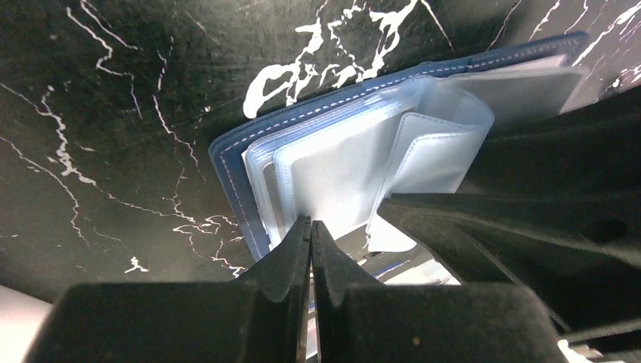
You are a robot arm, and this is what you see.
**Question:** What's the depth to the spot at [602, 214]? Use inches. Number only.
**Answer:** 3.5

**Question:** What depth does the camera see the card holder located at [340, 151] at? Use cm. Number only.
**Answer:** 12.3

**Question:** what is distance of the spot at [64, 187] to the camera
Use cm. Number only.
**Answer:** 9.3

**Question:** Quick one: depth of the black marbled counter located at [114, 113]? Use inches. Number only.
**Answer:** 3.3

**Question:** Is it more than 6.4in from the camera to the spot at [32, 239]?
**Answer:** no

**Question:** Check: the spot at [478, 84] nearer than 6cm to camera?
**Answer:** no

